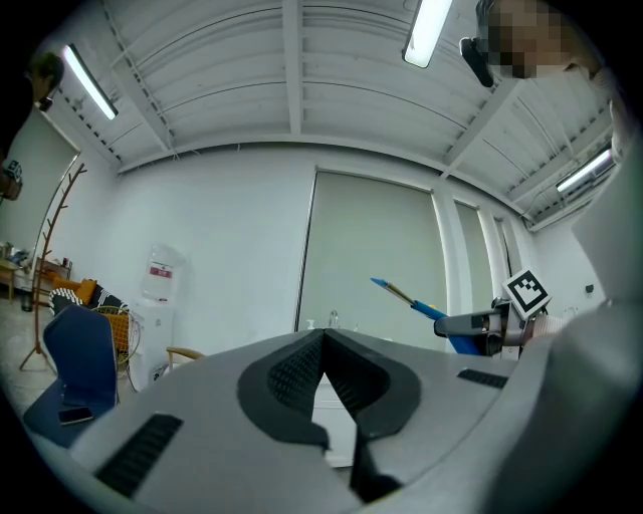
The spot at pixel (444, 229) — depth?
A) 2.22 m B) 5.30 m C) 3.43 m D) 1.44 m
D) 1.44 m
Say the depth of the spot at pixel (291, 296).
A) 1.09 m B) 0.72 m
A) 1.09 m
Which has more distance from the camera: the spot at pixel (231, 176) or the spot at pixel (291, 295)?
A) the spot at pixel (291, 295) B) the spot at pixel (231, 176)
B) the spot at pixel (231, 176)
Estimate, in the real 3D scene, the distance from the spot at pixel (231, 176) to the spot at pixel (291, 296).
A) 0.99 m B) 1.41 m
B) 1.41 m
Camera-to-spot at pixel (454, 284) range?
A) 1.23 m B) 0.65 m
A) 1.23 m
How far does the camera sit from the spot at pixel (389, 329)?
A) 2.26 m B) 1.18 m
B) 1.18 m
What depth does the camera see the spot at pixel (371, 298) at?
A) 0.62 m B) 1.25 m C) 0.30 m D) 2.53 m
B) 1.25 m
